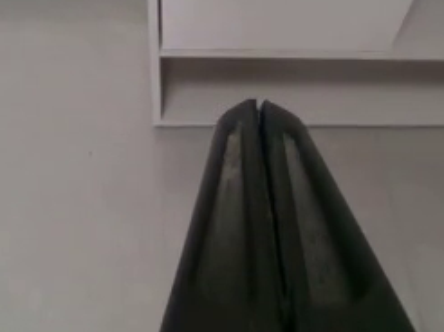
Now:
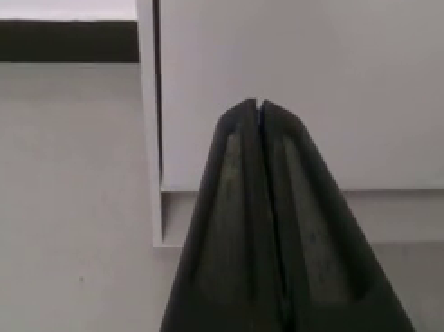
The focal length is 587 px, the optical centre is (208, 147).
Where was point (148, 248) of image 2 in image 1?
[148, 127]
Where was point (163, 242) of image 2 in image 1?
[162, 119]
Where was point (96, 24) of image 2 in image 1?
out of view
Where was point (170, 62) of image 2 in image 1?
out of view
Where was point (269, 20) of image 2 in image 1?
out of view
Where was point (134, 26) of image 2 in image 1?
out of view
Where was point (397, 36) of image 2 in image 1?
out of view
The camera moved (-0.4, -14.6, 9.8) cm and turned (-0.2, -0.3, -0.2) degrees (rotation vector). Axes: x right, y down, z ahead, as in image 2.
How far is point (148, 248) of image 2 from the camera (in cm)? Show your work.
Match in image 1: (148, 127)
Lens distortion: small
Without the rotation = (148, 127) rotated by (0.2, 0.3, 0.2) degrees = (151, 125)
Parallax in y = 125 − 248 = -123 px
Pixels from centre = 125 − 147 = -22 px
Depth = (focal length × move down − pixels from centre × move ahead) ÷ parallax = (587 × (-14.6) − (-22) × 9.8) ÷ (-123) = (-8570.2 − (-215.6)) ÷ (-123) = -8354.6 ÷ (-123) = 67.9 cm
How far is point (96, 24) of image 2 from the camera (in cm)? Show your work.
Match in image 1: out of view, so can't triangulate
Depth ≈ 75.1 cm
